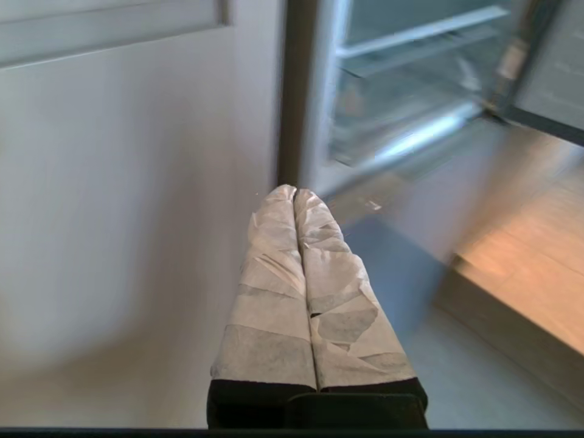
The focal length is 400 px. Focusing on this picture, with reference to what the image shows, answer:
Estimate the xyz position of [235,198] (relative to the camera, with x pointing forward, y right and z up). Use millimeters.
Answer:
(532, -77, 29)

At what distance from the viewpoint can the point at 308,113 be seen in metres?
0.516

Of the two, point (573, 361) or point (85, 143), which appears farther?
point (573, 361)

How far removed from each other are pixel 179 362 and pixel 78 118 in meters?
0.464

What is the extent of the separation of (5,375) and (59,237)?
18.6 cm

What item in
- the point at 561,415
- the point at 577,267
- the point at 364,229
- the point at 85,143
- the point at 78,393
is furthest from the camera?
the point at 577,267

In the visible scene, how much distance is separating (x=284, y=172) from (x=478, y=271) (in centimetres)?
132.9

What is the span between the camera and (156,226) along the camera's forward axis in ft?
1.506

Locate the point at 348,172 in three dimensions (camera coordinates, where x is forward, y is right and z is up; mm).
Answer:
(661, 89, 76)

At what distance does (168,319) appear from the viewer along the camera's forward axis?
1.877 ft

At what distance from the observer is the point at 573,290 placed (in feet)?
5.342

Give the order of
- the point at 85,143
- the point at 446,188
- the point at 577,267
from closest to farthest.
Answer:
the point at 85,143 < the point at 446,188 < the point at 577,267

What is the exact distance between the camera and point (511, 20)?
0.794 m

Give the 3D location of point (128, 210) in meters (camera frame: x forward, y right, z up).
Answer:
(0.417, -0.178, 0.010)

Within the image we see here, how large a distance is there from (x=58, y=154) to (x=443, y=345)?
135.6cm

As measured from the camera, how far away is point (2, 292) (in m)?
0.363

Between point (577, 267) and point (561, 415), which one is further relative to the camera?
point (577, 267)

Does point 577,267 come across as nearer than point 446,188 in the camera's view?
No

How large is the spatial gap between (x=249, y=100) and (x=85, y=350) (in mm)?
373

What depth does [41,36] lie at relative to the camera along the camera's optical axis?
0.287 metres

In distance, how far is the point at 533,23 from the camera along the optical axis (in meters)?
0.778

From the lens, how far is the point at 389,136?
2.346 ft

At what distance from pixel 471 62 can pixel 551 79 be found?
0.147 metres
